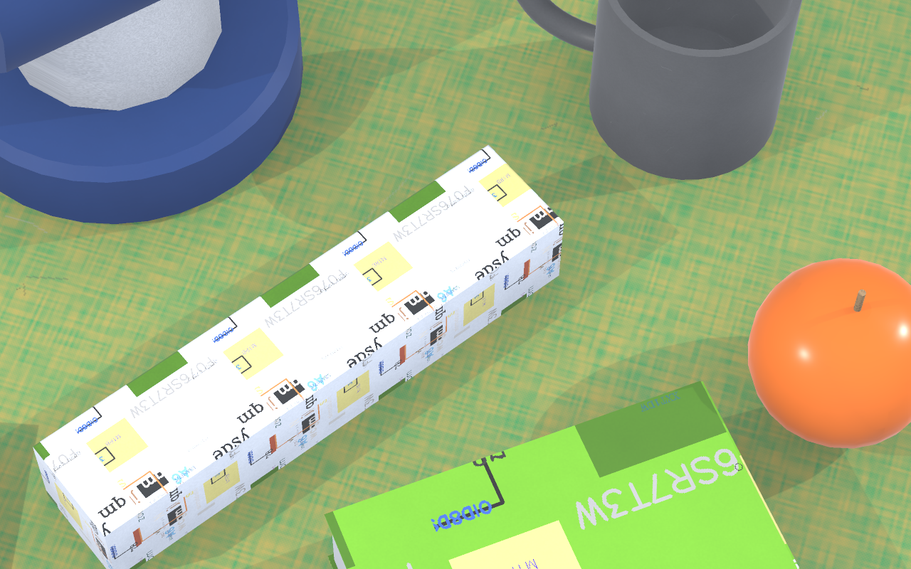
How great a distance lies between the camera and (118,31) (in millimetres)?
812

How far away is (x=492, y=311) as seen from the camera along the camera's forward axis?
83.9 centimetres

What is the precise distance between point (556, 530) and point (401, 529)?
5.0 cm

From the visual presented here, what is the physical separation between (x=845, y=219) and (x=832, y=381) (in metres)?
0.109

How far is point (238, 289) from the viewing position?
2.797 ft

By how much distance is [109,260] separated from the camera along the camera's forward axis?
0.858m

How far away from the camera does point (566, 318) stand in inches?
33.36

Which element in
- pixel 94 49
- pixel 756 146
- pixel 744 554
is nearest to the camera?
pixel 744 554

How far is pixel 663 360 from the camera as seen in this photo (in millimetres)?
839

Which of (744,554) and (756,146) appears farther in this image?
(756,146)

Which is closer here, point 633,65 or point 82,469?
point 82,469

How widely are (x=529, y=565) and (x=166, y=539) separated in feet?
0.406

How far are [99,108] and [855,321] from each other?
0.276m

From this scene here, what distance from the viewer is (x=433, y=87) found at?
899mm

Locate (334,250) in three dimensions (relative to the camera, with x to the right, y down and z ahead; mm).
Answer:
(-41, -12, 818)

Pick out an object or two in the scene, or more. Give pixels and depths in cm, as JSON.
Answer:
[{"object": "box", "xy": [299, 361], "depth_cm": 79.5}]

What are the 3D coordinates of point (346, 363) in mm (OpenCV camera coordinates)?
(-36, 26, 795)

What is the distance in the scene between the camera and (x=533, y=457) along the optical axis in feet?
2.565
